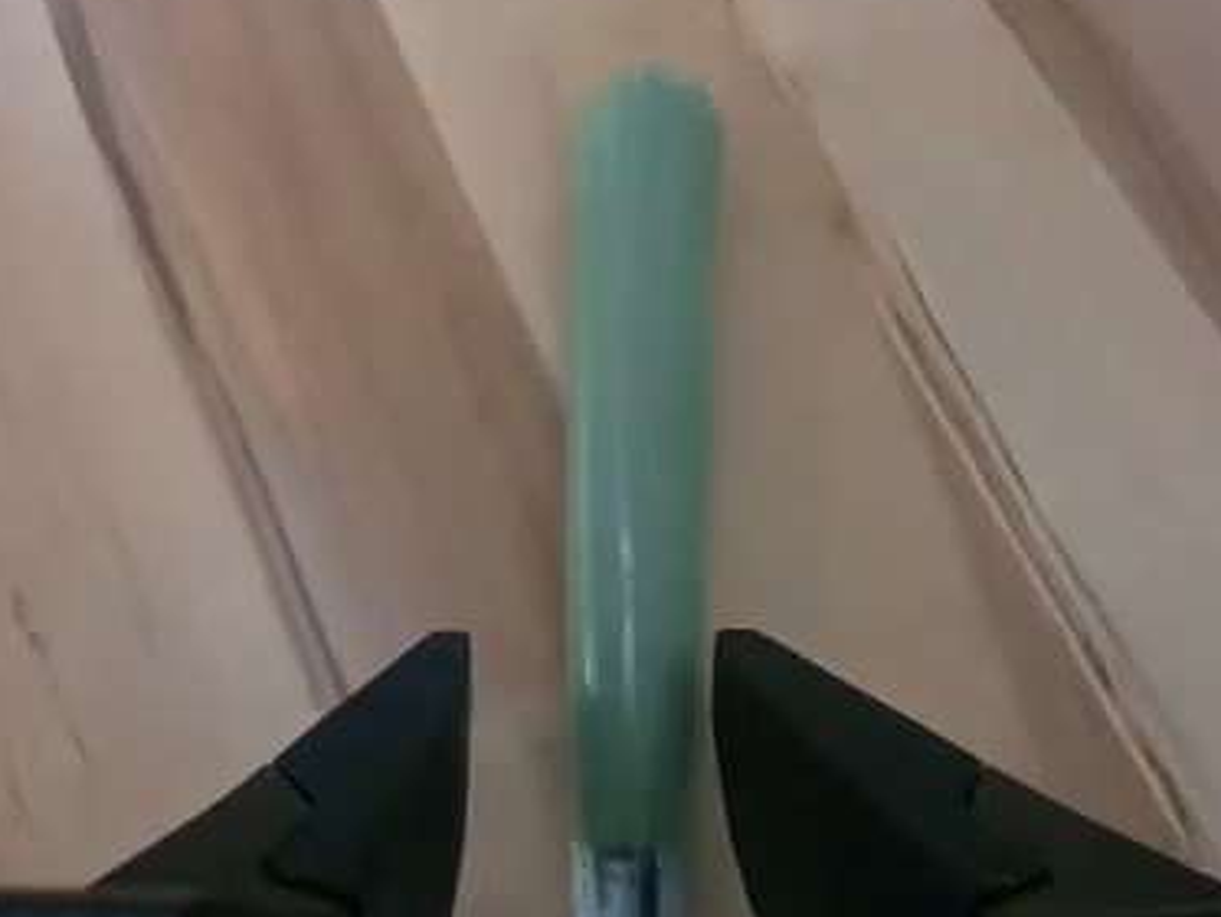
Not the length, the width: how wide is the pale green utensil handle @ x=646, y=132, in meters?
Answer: Close to 0.013 meters.
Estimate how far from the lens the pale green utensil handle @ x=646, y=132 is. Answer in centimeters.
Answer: Its depth is about 11.1 centimeters.
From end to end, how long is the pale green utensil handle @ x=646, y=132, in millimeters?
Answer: About 79 millimeters, I think.
